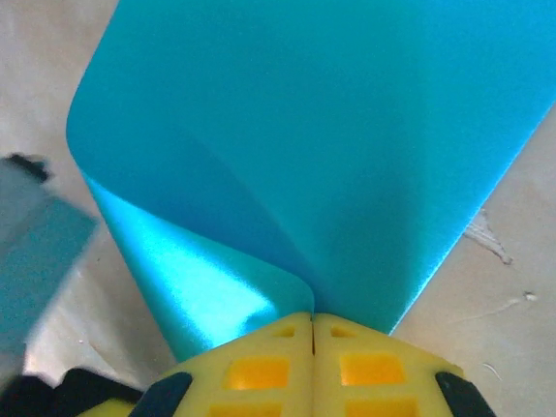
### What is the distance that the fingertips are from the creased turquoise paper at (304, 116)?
Roughly 5.2 cm.

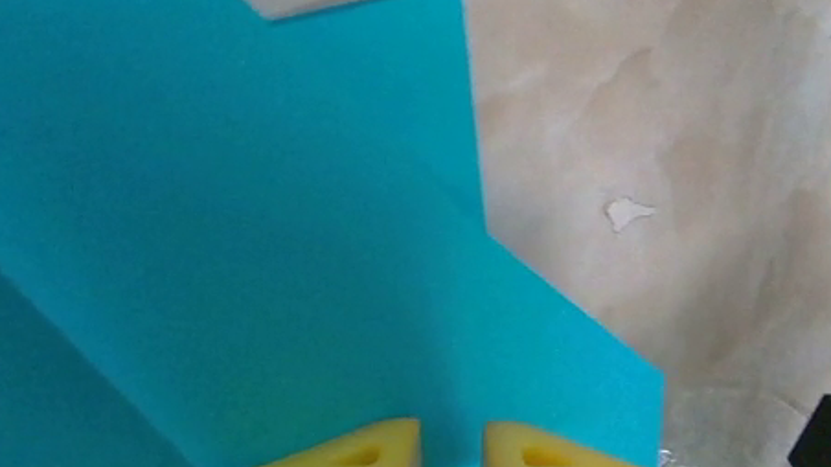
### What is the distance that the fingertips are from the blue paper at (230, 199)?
Roughly 4.5 cm.

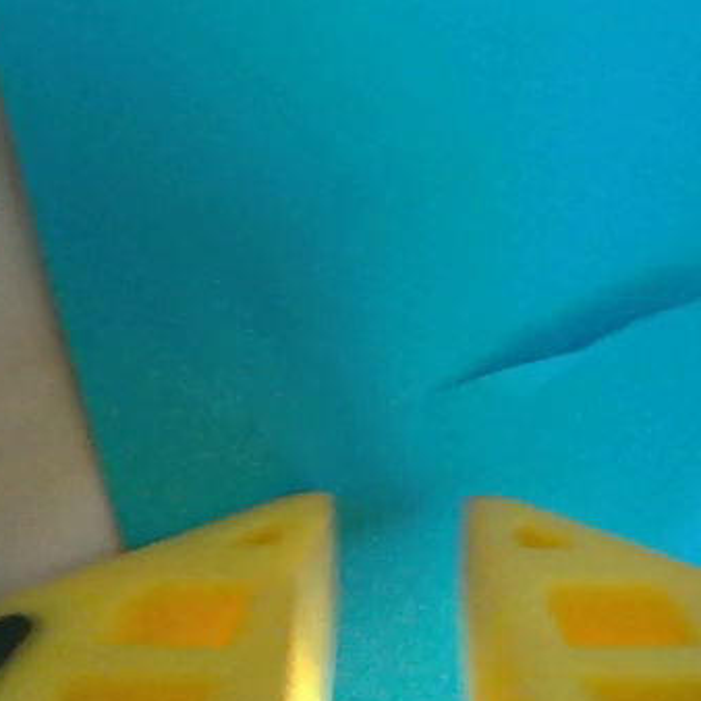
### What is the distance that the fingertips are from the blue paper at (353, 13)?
Roughly 5.8 cm.

